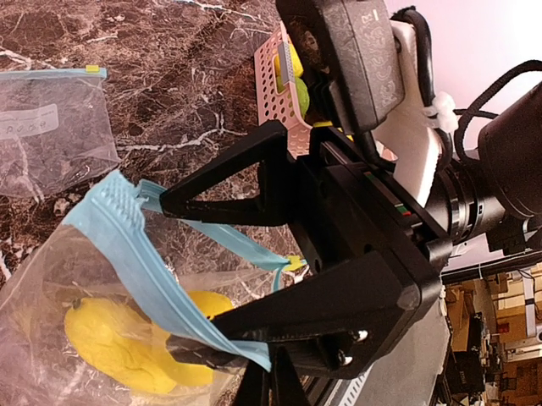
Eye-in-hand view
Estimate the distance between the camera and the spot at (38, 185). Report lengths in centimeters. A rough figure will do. Somewhere near 19cm.
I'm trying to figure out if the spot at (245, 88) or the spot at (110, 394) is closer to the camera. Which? Pretty sure it's the spot at (110, 394).
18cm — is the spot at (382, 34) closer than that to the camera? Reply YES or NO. YES
